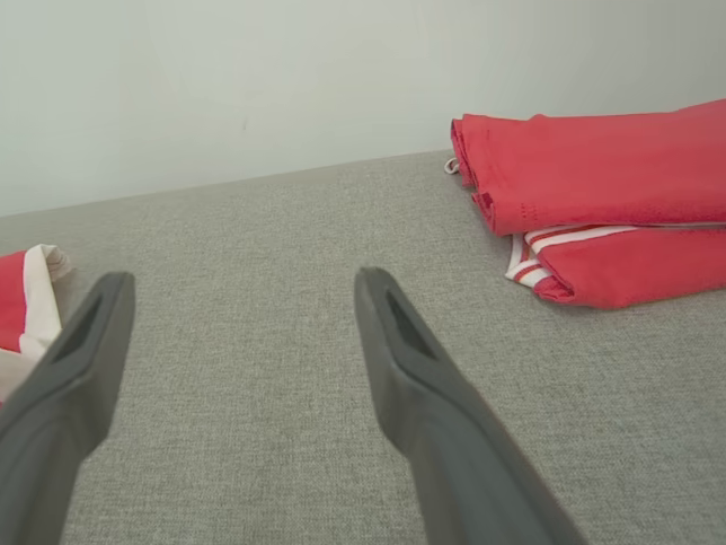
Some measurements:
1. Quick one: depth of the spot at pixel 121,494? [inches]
About 7.7 in.
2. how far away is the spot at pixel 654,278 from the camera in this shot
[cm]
The camera is 26.7 cm from the spot at pixel 654,278.
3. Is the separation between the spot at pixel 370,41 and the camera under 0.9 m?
Yes.
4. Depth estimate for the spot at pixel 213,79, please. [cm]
Approximately 56.8 cm.
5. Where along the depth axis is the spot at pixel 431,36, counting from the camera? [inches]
Estimated at 22.4 in.
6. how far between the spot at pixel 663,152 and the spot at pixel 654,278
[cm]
Approximately 9.4 cm.
